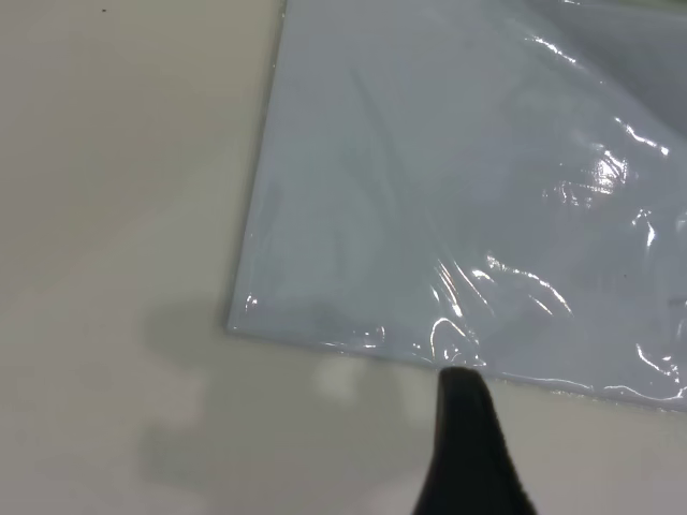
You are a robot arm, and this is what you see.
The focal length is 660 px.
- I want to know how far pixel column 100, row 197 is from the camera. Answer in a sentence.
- In camera coordinates, pixel column 100, row 197 has a depth of 34.2 cm.
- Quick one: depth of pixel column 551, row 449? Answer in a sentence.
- The distance between the lens and pixel column 551, row 449 is 35.1 cm.
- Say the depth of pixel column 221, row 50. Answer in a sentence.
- The camera sees pixel column 221, row 50 at a depth of 36.0 cm.
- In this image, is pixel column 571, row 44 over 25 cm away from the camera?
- yes
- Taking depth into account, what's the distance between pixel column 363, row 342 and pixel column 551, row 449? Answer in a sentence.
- From pixel column 363, row 342 to pixel column 551, row 449 it is 11.5 cm.
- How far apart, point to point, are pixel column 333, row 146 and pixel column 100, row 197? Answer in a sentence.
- The segment joining pixel column 333, row 146 and pixel column 100, row 197 has a length of 12.5 cm.
